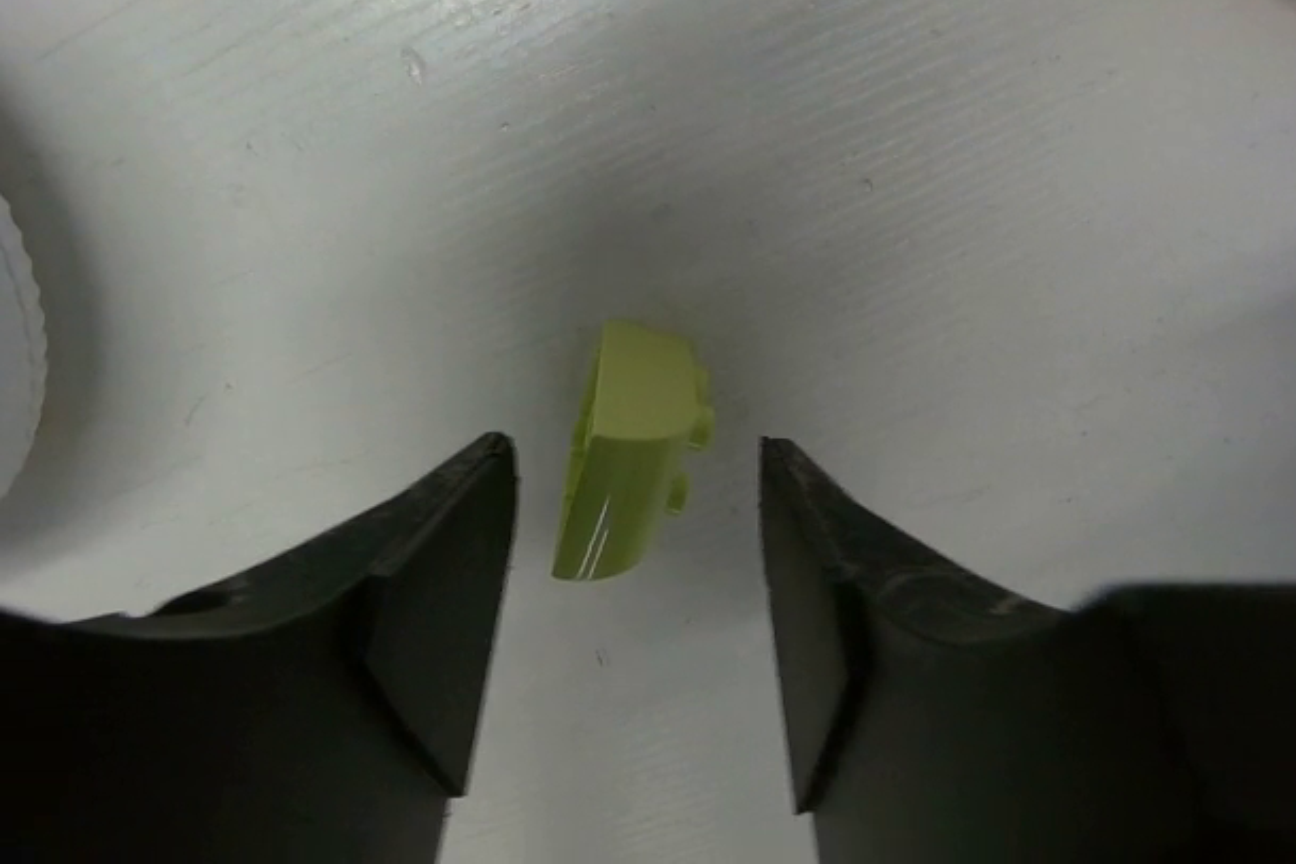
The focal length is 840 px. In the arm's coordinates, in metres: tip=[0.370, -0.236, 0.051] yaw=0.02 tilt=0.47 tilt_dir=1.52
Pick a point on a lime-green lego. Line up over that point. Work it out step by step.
Lime-green lego: pixel (645, 407)
Going straight down, the gripper lands at: (635, 455)
Offset right in the image ~ 0.002 m
Offset up in the image ~ 0.008 m
Image right, in the arm's axes = (cos(yaw), sin(yaw)) = (cos(0.02), sin(0.02)) = (1.000, 0.020)
Image up, in the arm's axes = (-sin(yaw), cos(yaw)) = (-0.020, 1.000)
Move = offset right * image right + offset up * image up = 0.002 * (1.000, 0.020) + 0.008 * (-0.020, 1.000) = (0.002, 0.008) m
Target = tip + move = (0.370, -0.236) + (0.002, 0.008) = (0.372, -0.228) m
Length of the move = sqrt(0.002**2 + 0.008**2) = 0.008 m
Lined up to begin with (within 0.02 m)? 0.008 < 0.02, so yes
